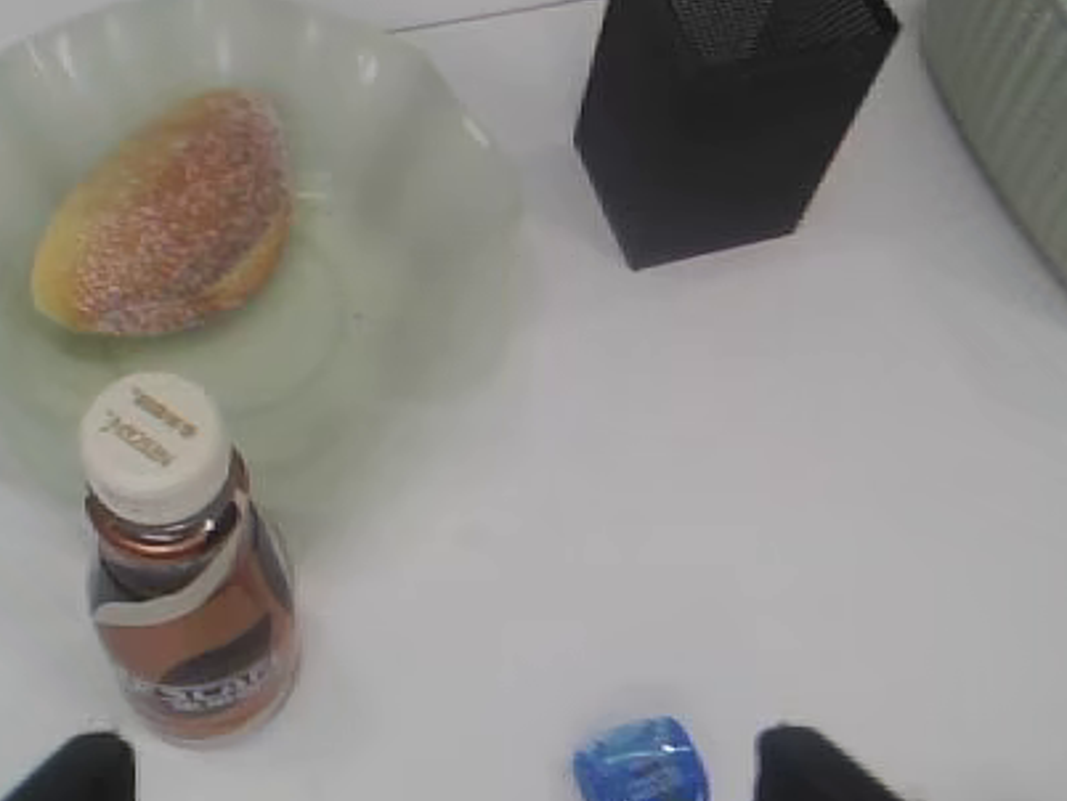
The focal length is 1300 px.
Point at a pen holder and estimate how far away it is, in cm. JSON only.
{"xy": [749, 30], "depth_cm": 49.3}
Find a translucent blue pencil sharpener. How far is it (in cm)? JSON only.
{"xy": [643, 786], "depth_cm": 40.2}
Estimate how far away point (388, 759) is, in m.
0.421
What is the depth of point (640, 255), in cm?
50.5
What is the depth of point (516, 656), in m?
0.439
